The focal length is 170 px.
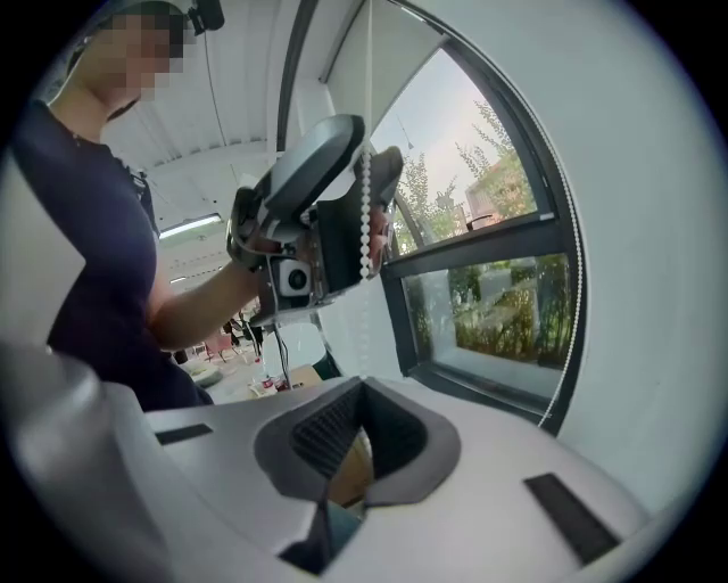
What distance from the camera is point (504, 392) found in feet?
1.753

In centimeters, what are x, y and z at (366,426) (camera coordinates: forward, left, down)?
(9.5, -0.1, 8.7)

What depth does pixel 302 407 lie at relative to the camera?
0.068 meters

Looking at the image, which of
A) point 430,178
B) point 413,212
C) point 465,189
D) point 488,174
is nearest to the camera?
point 488,174

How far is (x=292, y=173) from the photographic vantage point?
0.085 m

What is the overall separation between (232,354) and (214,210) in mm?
3095

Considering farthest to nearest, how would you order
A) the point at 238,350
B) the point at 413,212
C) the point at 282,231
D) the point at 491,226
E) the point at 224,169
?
the point at 238,350 > the point at 224,169 > the point at 413,212 > the point at 491,226 > the point at 282,231

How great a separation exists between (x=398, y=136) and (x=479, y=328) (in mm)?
1006

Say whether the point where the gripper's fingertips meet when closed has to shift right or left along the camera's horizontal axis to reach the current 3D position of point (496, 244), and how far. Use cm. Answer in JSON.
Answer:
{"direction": "right", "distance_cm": 35.2}

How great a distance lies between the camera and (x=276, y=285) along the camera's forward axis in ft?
0.405

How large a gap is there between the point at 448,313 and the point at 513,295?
349 millimetres

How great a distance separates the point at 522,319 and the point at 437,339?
499mm

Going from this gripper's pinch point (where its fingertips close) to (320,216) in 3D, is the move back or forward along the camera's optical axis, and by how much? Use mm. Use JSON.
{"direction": "forward", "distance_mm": 28}

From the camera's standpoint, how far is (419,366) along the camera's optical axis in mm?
936

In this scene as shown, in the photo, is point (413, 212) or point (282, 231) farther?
point (413, 212)

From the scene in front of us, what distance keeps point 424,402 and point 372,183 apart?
0.135 m

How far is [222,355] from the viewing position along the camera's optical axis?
3.132 metres

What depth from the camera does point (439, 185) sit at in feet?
2.116

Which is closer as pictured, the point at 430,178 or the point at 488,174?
the point at 488,174

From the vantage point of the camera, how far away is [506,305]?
1.875 ft

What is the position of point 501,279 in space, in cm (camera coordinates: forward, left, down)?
(57.0, -52.9, -5.4)

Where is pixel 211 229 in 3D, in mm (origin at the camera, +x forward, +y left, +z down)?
(2618, 3090, -1273)

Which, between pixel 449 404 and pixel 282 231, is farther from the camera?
pixel 282 231

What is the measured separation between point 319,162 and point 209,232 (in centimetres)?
417.9

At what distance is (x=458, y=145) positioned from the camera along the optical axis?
0.484 meters

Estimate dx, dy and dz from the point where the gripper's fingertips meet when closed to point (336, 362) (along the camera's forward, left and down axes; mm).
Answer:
(1367, 261, 574)

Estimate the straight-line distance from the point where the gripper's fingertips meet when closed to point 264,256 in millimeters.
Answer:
111
